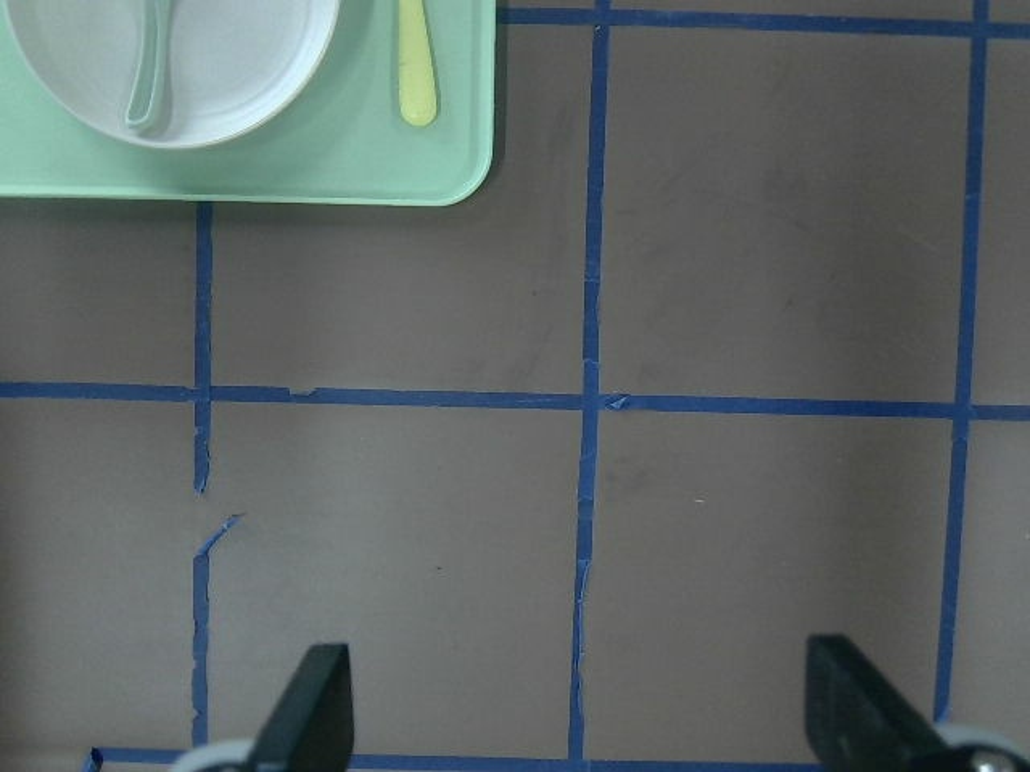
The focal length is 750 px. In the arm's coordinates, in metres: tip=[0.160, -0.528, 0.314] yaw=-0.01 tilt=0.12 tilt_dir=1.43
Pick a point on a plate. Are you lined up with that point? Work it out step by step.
Plate: at (245, 57)
Going straight down, the gripper lands at: (535, 484)
Offset right in the picture ≈ -0.170 m
Offset up in the picture ≈ 0.265 m
Picture right, in the arm's axes = (cos(yaw), sin(yaw)) = (cos(-0.01), sin(-0.01)) = (1.000, -0.010)
Picture up, in the arm's axes = (-sin(yaw), cos(yaw)) = (0.010, 1.000)
Move = offset right × picture right + offset up × picture up = -0.170 × (1.000, -0.010) + 0.265 × (0.010, 1.000) = (-0.167, 0.267) m
New position = tip + move = (0.160, -0.528) + (-0.167, 0.267) = (-0.007, -0.261) m
Length of the move = √((-0.167)² + 0.267²) = 0.315 m
Lined up (within 0.02 m)? 0.315 ≥ 0.02, so no
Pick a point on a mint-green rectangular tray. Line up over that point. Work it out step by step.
Mint-green rectangular tray: at (341, 145)
Going straight down, the gripper lands at: (535, 484)
Offset right in the picture ≈ -0.114 m
Offset up in the picture ≈ 0.213 m
Picture right, in the arm's axes = (cos(yaw), sin(yaw)) = (cos(-0.01), sin(-0.01)) = (1.000, -0.010)
Picture up, in the arm's axes = (-sin(yaw), cos(yaw)) = (0.010, 1.000)
Move = offset right × picture right + offset up × picture up = -0.114 × (1.000, -0.010) + 0.213 × (0.010, 1.000) = (-0.112, 0.214) m
New position = tip + move = (0.160, -0.528) + (-0.112, 0.214) = (0.048, -0.314) m
Length of the move = √((-0.112)² + 0.214²) = 0.242 m
Lined up before moving (within 0.02 m)? 0.242 ≥ 0.02, so no
